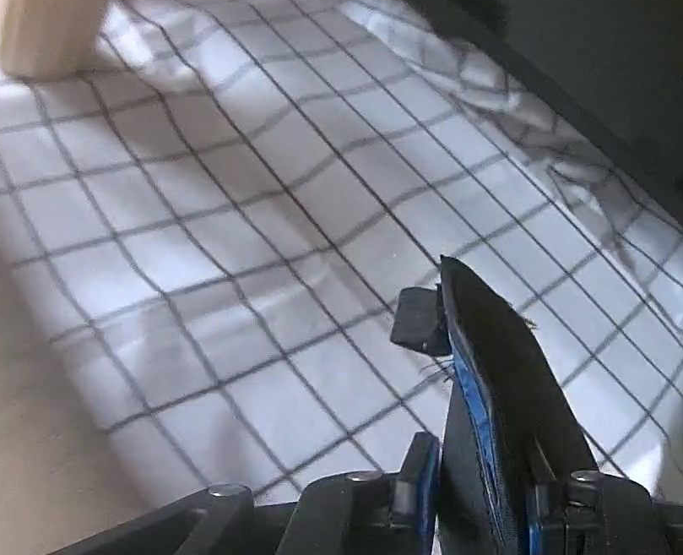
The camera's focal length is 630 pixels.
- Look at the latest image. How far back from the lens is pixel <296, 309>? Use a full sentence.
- The camera's distance to pixel <296, 309> comes out to 11 inches.
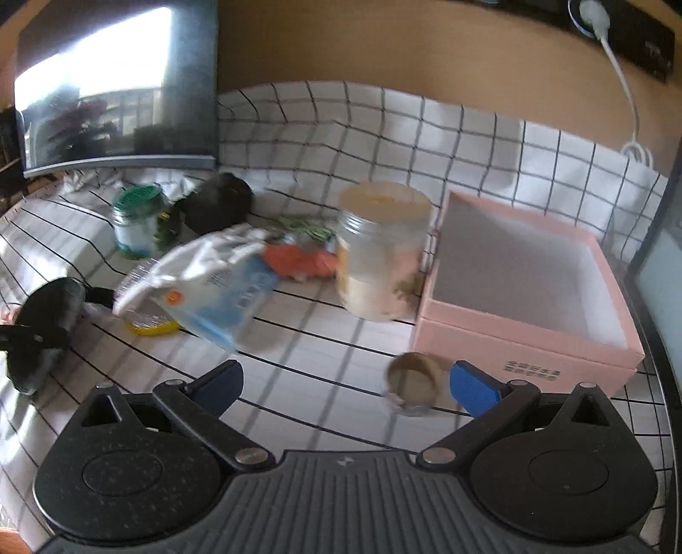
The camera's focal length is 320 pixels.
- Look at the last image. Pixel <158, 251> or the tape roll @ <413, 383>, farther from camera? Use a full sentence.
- Comparing the tape roll @ <413, 383> and pixel <158, 251>, the more distant object is pixel <158, 251>.
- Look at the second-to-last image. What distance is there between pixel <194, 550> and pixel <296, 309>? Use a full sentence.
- distance from pixel <194, 550> to pixel <296, 309> is roughly 8 inches
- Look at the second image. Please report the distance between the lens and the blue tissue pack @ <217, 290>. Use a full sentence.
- The distance from the camera to the blue tissue pack @ <217, 290> is 10 inches.
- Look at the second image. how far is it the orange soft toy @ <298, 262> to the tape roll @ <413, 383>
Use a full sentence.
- The real-world distance between the orange soft toy @ <298, 262> and the tape roll @ <413, 383> is approximately 6 inches.
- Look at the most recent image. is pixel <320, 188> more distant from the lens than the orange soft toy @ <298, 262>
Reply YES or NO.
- YES
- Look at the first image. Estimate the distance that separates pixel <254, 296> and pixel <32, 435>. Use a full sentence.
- The vector from pixel <254, 296> to pixel <32, 435> has a length of 5 inches.
